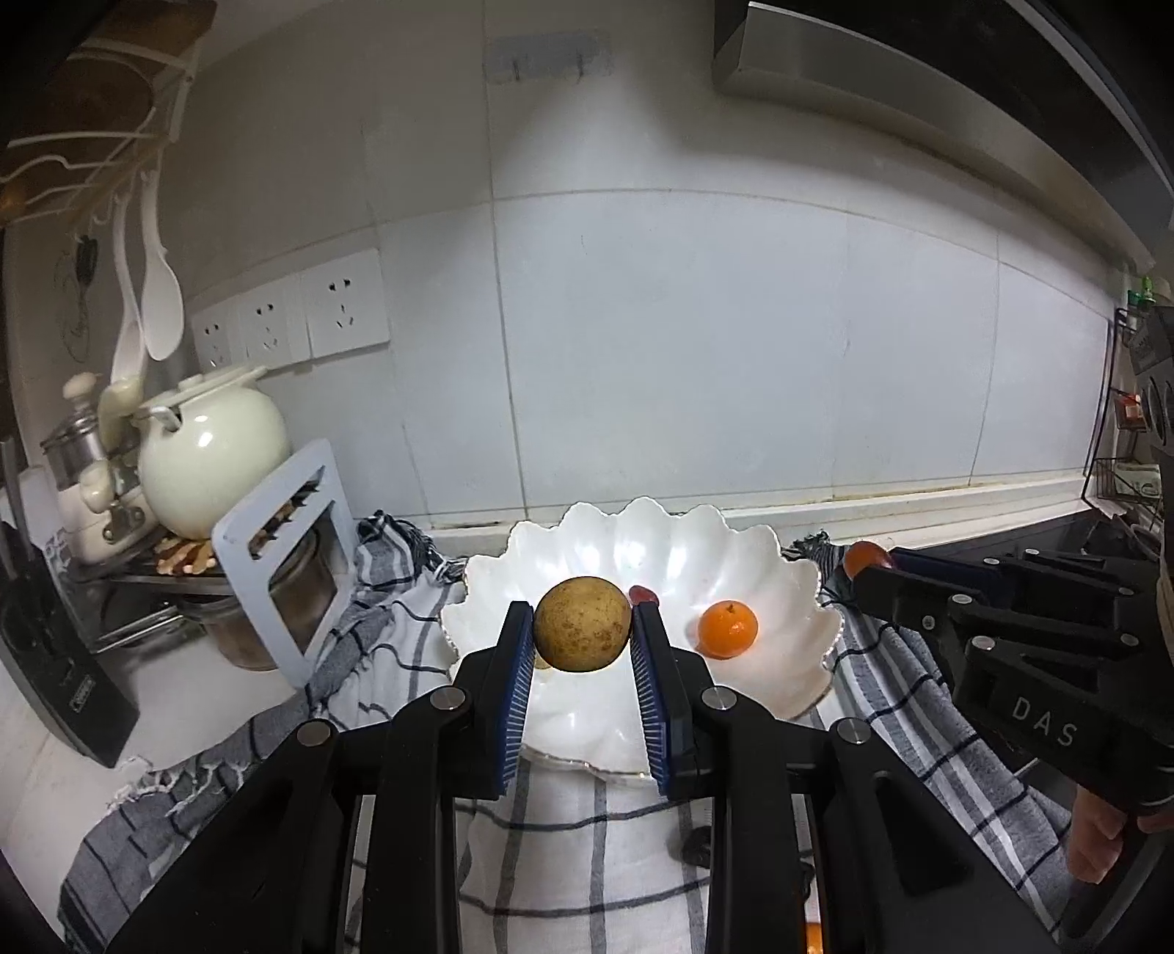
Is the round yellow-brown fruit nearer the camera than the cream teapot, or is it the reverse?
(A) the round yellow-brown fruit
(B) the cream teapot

A

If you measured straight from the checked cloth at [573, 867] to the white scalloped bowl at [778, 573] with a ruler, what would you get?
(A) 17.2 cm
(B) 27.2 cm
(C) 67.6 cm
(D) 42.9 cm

B

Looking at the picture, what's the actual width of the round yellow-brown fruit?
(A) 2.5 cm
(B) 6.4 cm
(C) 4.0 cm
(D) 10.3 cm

A

